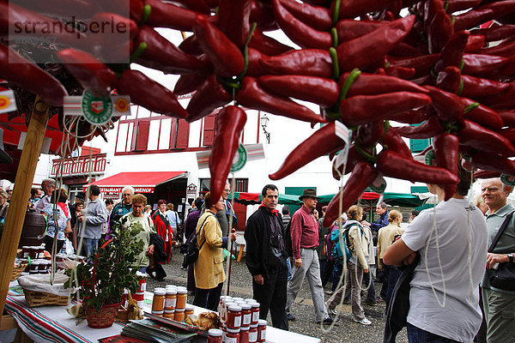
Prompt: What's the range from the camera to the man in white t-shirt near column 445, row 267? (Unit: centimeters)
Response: Estimated at 245.5 cm.

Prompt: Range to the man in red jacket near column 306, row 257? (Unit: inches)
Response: That's 195.8 in.

